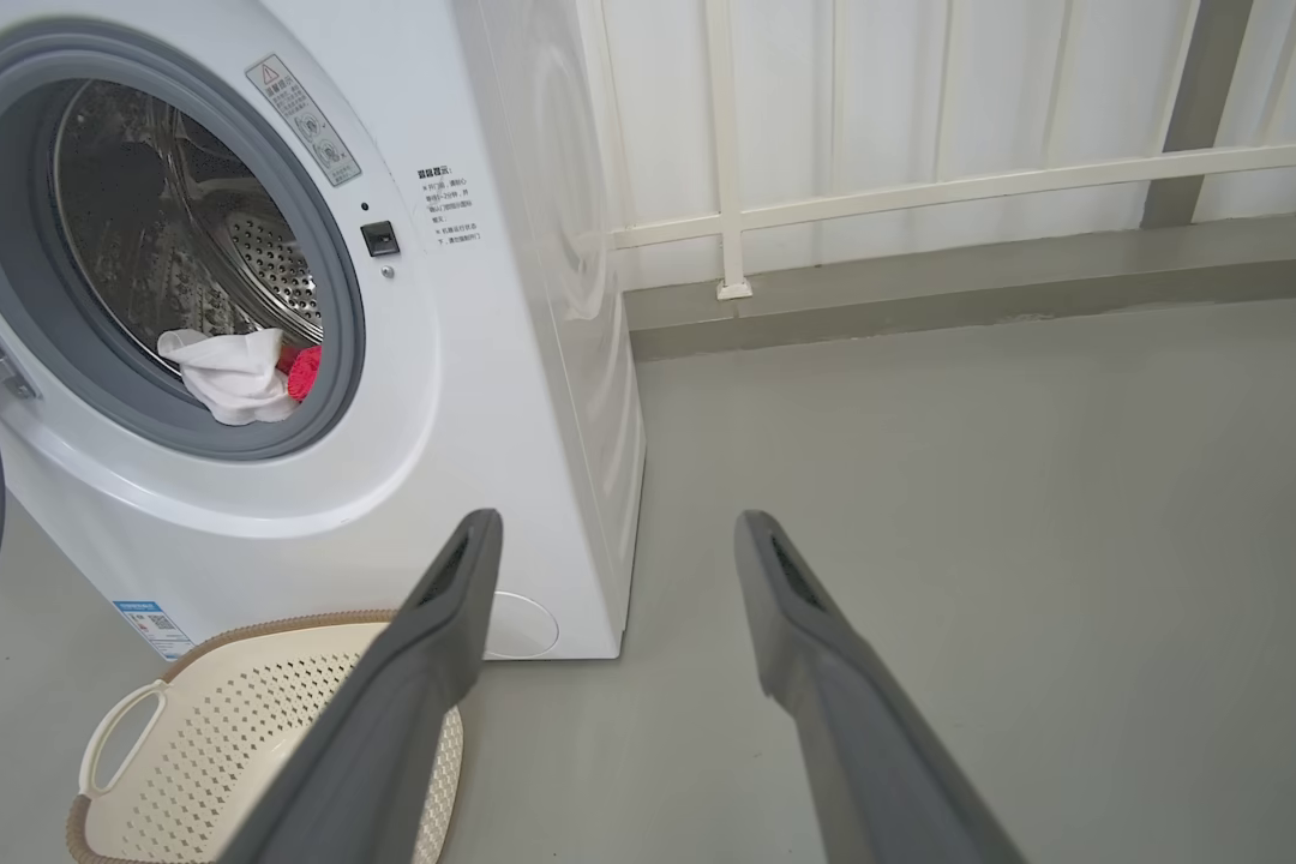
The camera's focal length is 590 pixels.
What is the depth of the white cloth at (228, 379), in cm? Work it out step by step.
Physical span ≈ 8.7 cm
Endpoints: (228, 335), (228, 424)
Apparent span = 424 - 335 = 89 px
Depth = focal length * physical span / apparent span = 590 * 8.7 / 89 = 57.7 cm
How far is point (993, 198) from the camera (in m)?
1.242
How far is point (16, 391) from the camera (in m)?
0.534
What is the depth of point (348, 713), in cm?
6.9
